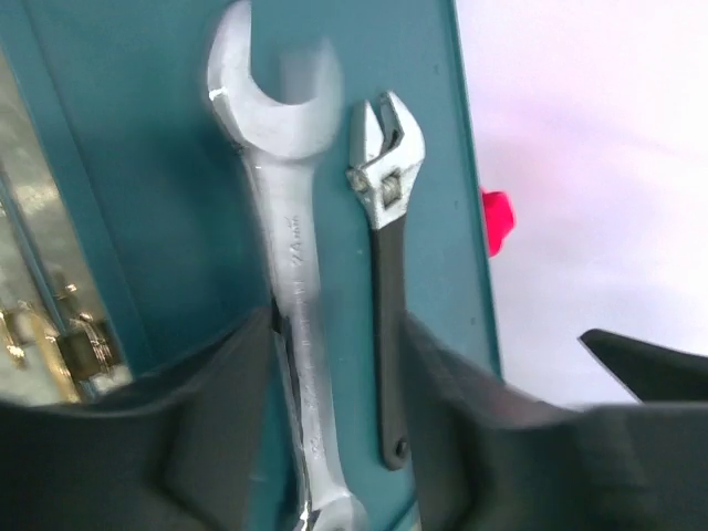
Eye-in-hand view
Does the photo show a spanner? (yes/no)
yes
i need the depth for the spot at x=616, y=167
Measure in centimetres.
50.2 cm.
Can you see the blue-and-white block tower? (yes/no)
no
